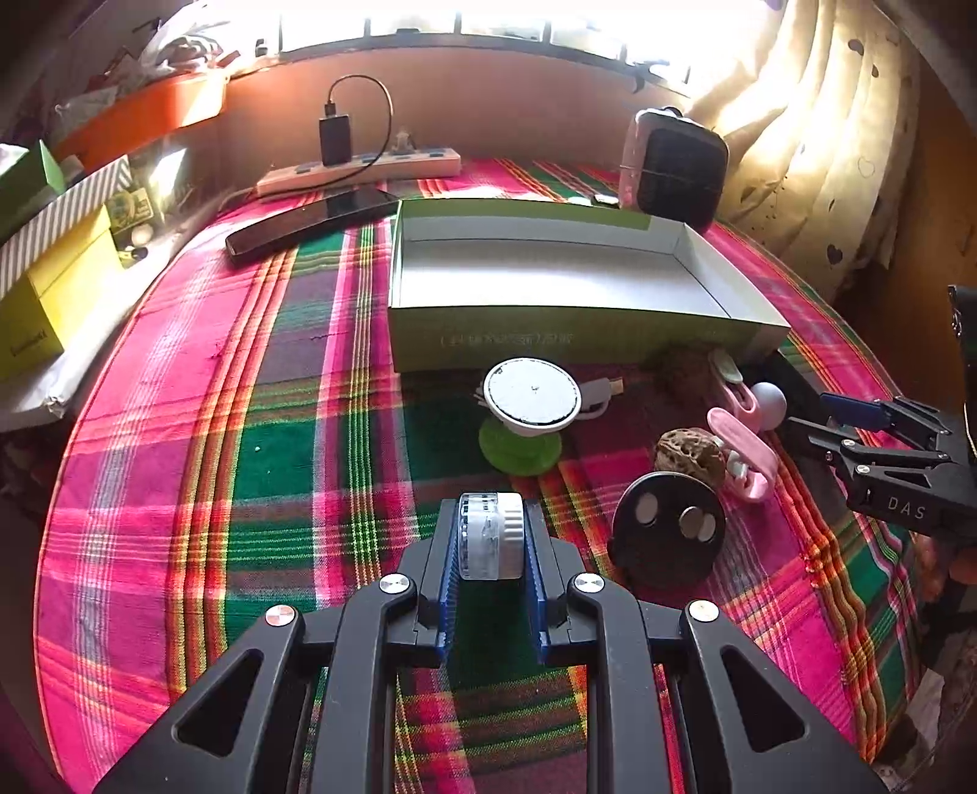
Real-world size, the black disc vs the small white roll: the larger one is the black disc.
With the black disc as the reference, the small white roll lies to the left in the picture.
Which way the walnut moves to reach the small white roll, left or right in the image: left.
